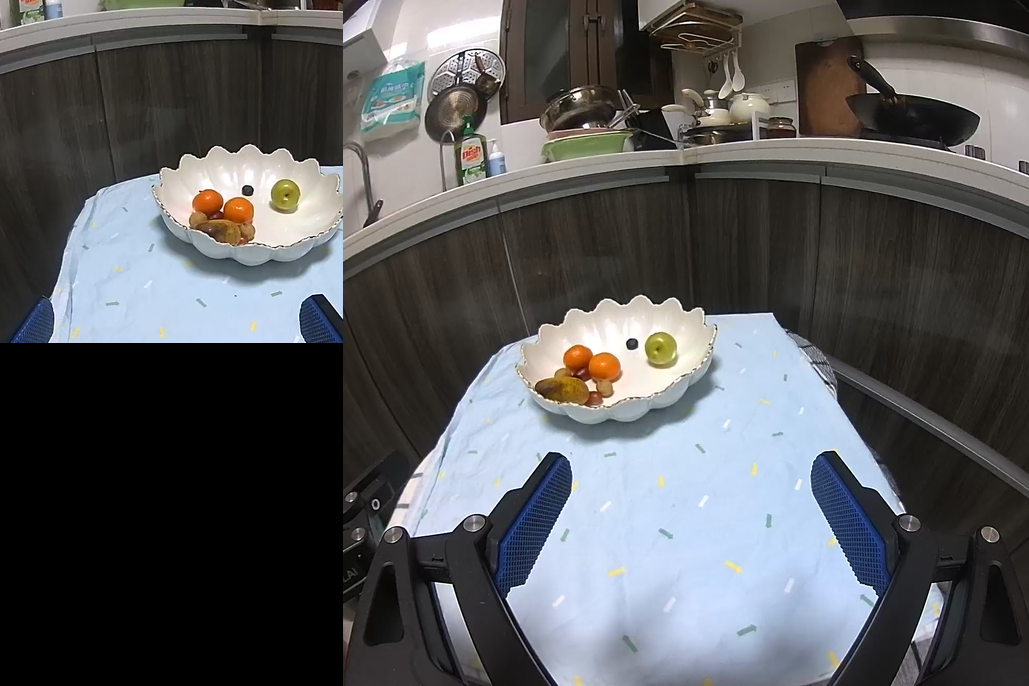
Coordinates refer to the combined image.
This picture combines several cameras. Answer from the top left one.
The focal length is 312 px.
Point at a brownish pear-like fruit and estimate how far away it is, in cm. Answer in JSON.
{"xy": [221, 230], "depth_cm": 35.8}
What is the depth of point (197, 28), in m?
0.611
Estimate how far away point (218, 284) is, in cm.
36.9
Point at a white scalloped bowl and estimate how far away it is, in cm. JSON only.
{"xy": [312, 190], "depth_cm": 47.9}
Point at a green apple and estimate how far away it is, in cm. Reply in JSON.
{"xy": [286, 195], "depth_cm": 45.9}
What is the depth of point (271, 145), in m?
0.833
